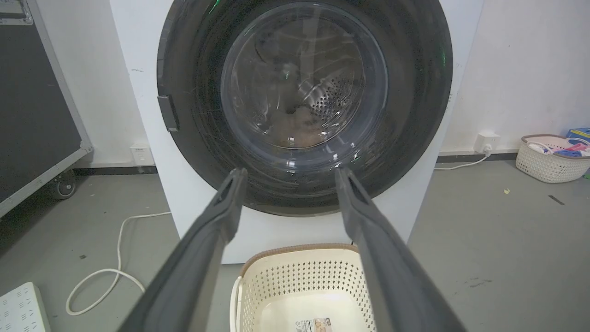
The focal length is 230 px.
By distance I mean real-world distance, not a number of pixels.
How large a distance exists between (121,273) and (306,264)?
53.5 cm

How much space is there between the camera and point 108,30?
0.80 metres

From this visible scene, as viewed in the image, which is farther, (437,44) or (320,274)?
(320,274)

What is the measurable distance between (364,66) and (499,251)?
2.447 feet

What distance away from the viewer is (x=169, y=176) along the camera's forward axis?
0.47m

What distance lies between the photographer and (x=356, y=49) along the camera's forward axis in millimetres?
402

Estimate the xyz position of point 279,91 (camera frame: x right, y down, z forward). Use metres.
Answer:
(-0.028, -0.139, 0.447)

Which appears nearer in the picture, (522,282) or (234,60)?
(234,60)

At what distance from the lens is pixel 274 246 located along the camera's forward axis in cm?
59.6

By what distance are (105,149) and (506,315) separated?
1567 mm

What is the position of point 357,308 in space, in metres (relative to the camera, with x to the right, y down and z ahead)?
(0.153, 0.355, 0.532)

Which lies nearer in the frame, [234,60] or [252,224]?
[234,60]

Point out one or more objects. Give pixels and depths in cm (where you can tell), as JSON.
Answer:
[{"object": "door", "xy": [304, 92], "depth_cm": 45.3}, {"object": "black wheeled case", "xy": [32, 115]}]

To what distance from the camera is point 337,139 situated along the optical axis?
0.49m

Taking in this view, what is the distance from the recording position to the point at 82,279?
2.008ft

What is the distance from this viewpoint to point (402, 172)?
443 mm

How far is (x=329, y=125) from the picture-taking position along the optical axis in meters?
0.49

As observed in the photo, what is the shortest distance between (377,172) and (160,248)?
69.8 cm
